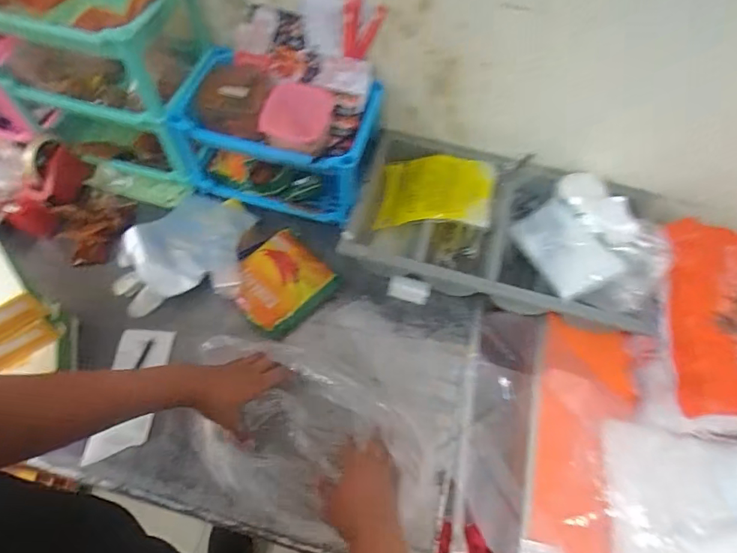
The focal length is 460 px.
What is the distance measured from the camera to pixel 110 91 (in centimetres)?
74.0

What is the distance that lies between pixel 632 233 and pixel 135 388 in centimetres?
74.8

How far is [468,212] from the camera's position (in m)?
0.76

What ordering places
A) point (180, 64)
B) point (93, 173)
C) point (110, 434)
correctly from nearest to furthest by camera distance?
1. point (110, 434)
2. point (180, 64)
3. point (93, 173)

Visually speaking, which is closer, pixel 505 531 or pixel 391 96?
pixel 505 531

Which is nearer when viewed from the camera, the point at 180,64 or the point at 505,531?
the point at 505,531

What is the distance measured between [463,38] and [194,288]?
0.56m

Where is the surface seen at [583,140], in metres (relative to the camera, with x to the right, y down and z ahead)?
(0.367, -0.231, 0.786)

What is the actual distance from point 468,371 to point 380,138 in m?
0.45

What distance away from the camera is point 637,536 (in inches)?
23.49

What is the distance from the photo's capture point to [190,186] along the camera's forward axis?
0.84 meters

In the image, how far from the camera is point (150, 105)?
0.70m

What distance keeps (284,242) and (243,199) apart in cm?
11.5

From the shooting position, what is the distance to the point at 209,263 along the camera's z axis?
2.533ft

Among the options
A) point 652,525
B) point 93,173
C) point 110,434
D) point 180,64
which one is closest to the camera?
point 652,525

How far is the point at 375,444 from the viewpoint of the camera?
0.59 m

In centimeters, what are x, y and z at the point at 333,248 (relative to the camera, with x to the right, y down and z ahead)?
(-5.9, -4.8, 77.7)

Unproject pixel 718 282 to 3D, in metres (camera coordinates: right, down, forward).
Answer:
(0.501, 0.009, 0.662)

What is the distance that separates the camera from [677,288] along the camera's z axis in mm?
684

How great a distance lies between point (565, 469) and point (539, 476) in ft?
0.12

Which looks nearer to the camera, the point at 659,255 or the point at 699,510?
the point at 699,510

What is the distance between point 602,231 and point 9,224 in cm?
98.8

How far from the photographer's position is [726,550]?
1.949 ft
